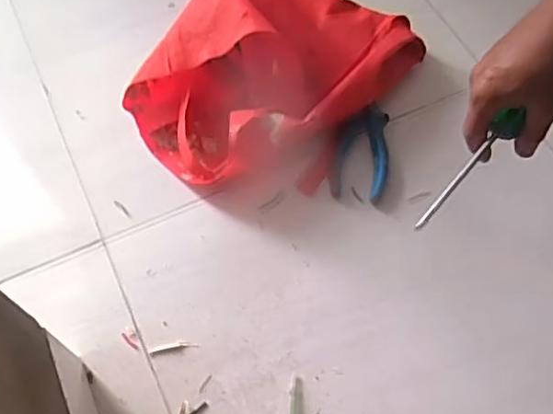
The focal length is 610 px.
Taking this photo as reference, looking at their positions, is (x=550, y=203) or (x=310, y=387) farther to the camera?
(x=550, y=203)

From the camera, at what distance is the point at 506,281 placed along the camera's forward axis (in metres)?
0.644

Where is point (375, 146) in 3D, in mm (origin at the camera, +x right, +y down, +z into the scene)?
(113, -68, 703)

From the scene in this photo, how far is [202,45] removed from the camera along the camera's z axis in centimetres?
68.8

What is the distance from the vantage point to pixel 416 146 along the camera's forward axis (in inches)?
28.37

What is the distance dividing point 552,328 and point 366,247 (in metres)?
0.203

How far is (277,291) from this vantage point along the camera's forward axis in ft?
2.085

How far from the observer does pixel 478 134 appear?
21.64 inches

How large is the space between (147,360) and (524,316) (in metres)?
0.383

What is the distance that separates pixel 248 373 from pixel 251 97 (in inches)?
12.12

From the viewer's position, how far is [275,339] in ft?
1.993

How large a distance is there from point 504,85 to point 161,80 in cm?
37.2

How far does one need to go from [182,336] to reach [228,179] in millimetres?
175

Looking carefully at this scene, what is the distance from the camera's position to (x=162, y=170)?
70.4 cm

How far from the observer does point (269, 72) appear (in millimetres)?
690

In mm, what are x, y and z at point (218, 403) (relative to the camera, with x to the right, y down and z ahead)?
(-55, 186, 574)

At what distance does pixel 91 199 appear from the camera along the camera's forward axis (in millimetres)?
701

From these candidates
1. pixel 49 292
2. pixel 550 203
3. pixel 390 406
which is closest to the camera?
pixel 390 406

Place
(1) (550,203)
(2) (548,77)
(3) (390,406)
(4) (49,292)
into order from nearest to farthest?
(2) (548,77) → (3) (390,406) → (4) (49,292) → (1) (550,203)

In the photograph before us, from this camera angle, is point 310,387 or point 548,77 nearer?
point 548,77

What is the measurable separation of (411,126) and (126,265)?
1.191 feet

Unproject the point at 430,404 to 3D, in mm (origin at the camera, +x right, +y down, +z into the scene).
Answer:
(145, 186, 572)

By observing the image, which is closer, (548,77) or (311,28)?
(548,77)
